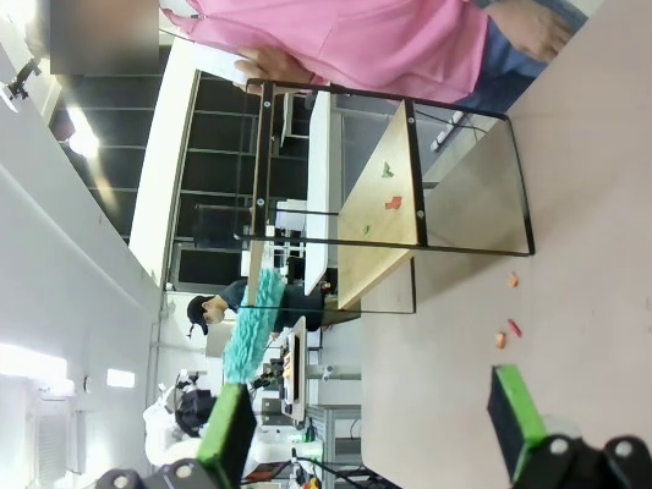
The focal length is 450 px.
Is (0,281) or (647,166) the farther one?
(0,281)

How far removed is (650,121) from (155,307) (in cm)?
550.2

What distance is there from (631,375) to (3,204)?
2938 millimetres

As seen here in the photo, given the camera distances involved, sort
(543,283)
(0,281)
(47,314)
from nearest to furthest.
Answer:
(543,283) < (0,281) < (47,314)

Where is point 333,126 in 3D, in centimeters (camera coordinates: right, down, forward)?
(4.5, -68.5, 253.0)

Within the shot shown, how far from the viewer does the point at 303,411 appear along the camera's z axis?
2878 millimetres

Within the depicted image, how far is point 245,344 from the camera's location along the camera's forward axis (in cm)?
95.5

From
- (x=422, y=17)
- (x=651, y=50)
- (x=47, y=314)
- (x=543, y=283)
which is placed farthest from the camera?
(x=47, y=314)

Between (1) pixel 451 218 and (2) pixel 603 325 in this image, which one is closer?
(2) pixel 603 325

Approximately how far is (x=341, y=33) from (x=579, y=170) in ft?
1.336

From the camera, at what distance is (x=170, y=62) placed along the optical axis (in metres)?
5.144

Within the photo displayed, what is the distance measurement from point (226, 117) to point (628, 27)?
17.971 ft

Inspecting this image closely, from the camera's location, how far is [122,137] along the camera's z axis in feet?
16.120

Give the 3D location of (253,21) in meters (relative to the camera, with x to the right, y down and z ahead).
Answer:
(-0.112, -0.358, 0.648)

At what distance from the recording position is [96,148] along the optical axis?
15.806ft

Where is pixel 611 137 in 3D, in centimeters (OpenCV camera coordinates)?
(29.8, -11.4, 39.2)

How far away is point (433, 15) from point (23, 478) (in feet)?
11.164

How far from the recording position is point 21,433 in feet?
7.669

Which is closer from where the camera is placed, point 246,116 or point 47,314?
point 47,314

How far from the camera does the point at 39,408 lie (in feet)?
8.625

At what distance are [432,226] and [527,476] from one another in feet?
2.706

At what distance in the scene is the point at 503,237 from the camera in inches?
23.94

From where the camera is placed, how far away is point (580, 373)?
411 millimetres
